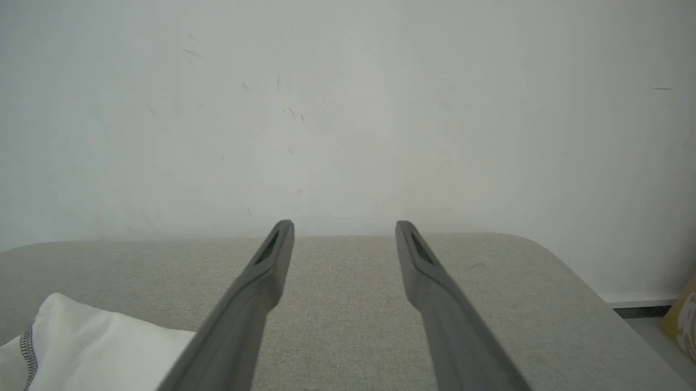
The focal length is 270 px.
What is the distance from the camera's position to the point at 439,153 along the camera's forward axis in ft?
1.700

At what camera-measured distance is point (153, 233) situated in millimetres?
658

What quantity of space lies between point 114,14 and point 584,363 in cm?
82.1

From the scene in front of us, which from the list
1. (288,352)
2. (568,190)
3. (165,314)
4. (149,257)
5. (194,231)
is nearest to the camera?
(288,352)

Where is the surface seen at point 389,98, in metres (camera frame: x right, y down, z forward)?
(0.076, -0.173, 0.477)

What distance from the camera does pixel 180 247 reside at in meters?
0.465

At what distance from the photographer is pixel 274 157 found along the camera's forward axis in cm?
54.4

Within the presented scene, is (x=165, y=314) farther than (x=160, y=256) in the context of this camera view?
No

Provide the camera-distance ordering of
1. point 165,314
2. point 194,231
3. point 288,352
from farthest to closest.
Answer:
point 194,231 → point 165,314 → point 288,352

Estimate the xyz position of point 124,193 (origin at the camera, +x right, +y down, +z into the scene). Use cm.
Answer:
(-52.2, -0.4, 61.2)

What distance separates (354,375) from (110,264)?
0.436m

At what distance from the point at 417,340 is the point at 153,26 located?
0.629 meters

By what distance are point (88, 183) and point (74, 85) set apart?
0.744 ft

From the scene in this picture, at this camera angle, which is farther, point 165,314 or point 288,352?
point 165,314

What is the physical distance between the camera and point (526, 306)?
31.3cm

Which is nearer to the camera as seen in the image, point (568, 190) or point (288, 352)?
point (288, 352)

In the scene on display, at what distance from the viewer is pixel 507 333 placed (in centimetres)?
27.8

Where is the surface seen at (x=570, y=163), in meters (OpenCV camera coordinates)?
(0.437, -0.063, 0.512)

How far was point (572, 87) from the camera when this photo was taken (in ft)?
1.475

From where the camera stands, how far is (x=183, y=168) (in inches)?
22.47

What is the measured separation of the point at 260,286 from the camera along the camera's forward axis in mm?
79

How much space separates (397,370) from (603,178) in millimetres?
581

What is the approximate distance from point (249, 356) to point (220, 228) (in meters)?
0.633
